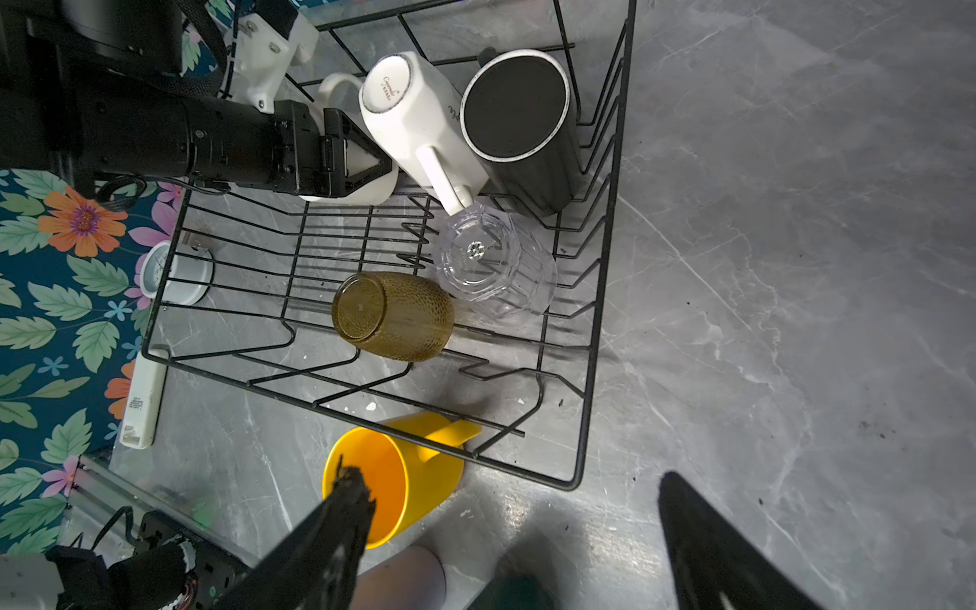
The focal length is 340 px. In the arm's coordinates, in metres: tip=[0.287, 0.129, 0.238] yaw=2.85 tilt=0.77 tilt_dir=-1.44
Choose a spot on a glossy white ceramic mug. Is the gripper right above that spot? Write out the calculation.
Glossy white ceramic mug: pixel (408, 96)
Spot straight below the gripper: (578, 432)
Gap right in the picture ~ -0.107 m
Gap up in the picture ~ 0.214 m
Picture right, in the arm's axes = (cos(yaw), sin(yaw)) = (cos(2.85), sin(2.85)) = (-0.958, 0.287)
Picture up, in the arm's axes = (-sin(yaw), cos(yaw)) = (-0.287, -0.958)
Move = gap right * picture right + gap up * picture up = -0.107 * (-0.958, 0.287) + 0.214 * (-0.287, -0.958) = (0.041, -0.236) m
Target = tip + move = (0.287, 0.129) + (0.041, -0.236) = (0.328, -0.107) m
Distance to move = sqrt(0.041**2 + (-0.236)**2) = 0.240 m
Lined up (within 0.02 m)? 0.240 >= 0.02, so no
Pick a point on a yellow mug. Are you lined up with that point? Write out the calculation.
Yellow mug: pixel (412, 477)
Spot straight below the gripper: (578, 432)
Gap right in the picture ~ -0.127 m
Gap up in the picture ~ -0.038 m
Picture right, in the arm's axes = (cos(yaw), sin(yaw)) = (cos(2.85), sin(2.85)) = (-0.958, 0.287)
Picture up, in the arm's axes = (-sin(yaw), cos(yaw)) = (-0.287, -0.958)
Move = gap right * picture right + gap up * picture up = -0.127 * (-0.958, 0.287) + (-0.038) * (-0.287, -0.958) = (0.133, 0.000) m
Target = tip + move = (0.287, 0.129) + (0.133, 0.000) = (0.420, 0.129) m
Distance to move = sqrt(0.133**2 + 0.000**2) = 0.133 m
Lined up (within 0.02 m)? 0.133 >= 0.02, so no
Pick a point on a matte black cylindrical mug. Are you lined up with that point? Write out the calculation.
Matte black cylindrical mug: pixel (516, 102)
Spot straight below the gripper: (578, 432)
Gap right in the picture ~ -0.032 m
Gap up in the picture ~ 0.202 m
Picture right, in the arm's axes = (cos(yaw), sin(yaw)) = (cos(2.85), sin(2.85)) = (-0.958, 0.287)
Picture up, in the arm's axes = (-sin(yaw), cos(yaw)) = (-0.287, -0.958)
Move = gap right * picture right + gap up * picture up = -0.032 * (-0.958, 0.287) + 0.202 * (-0.287, -0.958) = (-0.027, -0.203) m
Target = tip + move = (0.287, 0.129) + (-0.027, -0.203) = (0.260, -0.074) m
Distance to move = sqrt((-0.027)**2 + (-0.203)**2) = 0.205 m
Lined up (within 0.02 m)? 0.205 >= 0.02, so no
